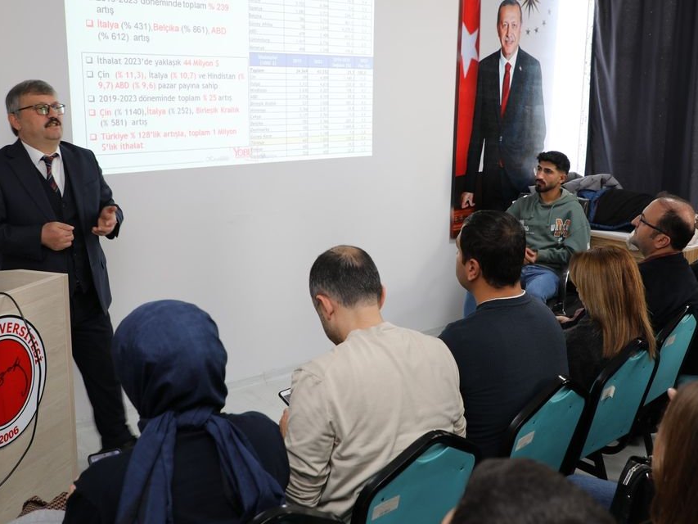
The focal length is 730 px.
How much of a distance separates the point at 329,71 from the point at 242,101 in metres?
0.58

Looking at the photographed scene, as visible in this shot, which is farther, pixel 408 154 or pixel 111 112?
pixel 408 154

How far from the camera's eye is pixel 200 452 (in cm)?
136

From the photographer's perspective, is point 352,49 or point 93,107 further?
point 352,49

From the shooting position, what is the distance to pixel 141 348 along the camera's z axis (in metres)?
1.39

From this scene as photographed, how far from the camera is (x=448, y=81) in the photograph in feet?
15.2

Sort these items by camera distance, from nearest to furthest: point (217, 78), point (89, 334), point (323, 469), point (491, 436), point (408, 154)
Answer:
point (323, 469), point (491, 436), point (89, 334), point (217, 78), point (408, 154)

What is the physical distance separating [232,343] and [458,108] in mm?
2114

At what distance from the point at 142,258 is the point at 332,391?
2.14m

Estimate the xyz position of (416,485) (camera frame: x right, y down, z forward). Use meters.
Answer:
(0.15, 0.49, 1.60)

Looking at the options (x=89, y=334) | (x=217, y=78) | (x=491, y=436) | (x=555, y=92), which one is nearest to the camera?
(x=491, y=436)

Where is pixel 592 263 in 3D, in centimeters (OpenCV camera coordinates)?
(83, 0, 246)

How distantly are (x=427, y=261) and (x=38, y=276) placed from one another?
114 inches

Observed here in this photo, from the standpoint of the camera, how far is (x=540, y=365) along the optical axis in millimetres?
2016

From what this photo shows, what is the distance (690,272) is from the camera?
112 inches

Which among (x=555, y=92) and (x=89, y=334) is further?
(x=555, y=92)

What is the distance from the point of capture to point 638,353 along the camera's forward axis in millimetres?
2293

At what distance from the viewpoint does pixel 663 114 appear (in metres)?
5.20

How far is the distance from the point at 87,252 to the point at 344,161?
1.68 m

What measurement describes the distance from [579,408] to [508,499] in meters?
1.46

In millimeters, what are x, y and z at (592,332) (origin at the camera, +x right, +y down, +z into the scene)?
(830, 238, 2451)

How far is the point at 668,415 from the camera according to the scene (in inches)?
48.1

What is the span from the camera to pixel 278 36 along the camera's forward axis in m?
3.76
